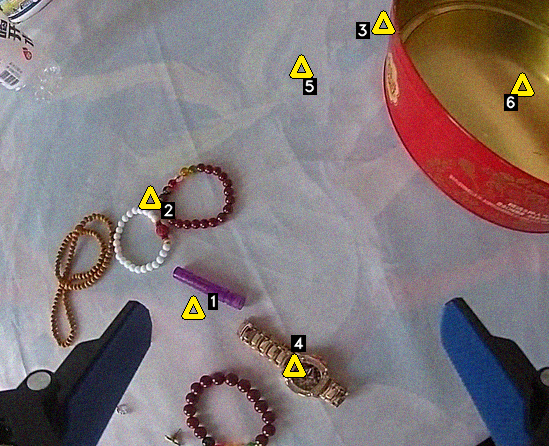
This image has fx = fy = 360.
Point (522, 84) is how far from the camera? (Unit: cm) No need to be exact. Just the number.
27
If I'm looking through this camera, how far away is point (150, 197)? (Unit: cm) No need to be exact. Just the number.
30
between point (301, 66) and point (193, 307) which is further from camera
point (301, 66)
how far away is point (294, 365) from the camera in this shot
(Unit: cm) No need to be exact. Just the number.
24
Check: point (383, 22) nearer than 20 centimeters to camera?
no
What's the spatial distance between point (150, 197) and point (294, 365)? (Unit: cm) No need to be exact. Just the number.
18
